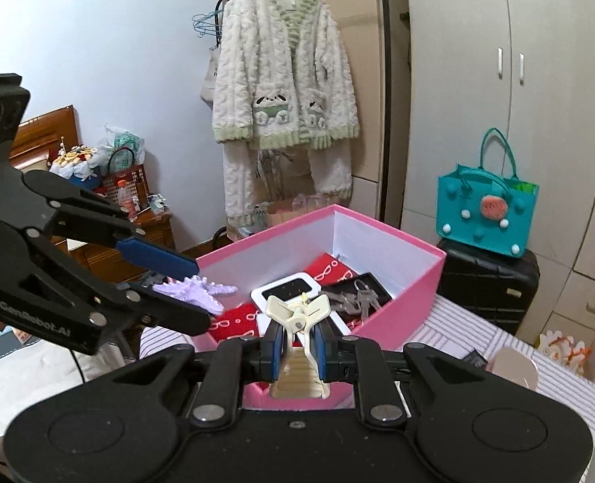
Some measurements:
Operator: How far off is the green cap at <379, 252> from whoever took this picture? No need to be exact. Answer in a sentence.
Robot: This image doesn't seem to have a green cap in it.
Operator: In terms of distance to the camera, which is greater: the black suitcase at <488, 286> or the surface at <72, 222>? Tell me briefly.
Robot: The black suitcase at <488, 286>, I'd say.
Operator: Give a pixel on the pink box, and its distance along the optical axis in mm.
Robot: <422, 278>, 308 millimeters
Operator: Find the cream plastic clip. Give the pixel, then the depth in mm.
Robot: <299, 318>, 135 millimeters
